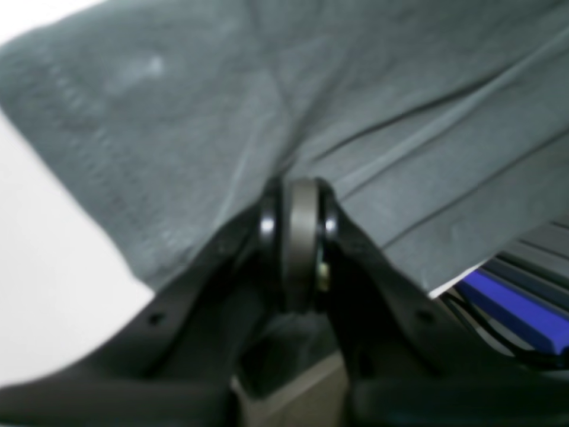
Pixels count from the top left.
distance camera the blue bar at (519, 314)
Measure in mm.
Around 296 millimeters.
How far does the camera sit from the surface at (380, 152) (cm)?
Approximately 14.1 centimeters.
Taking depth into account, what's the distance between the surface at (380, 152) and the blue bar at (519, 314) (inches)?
roughly 10.6 inches
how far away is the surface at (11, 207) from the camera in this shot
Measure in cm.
The depth is 10.4 centimeters.
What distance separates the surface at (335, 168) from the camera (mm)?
It's about 139 millimeters away.
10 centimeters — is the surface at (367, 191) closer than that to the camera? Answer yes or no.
no
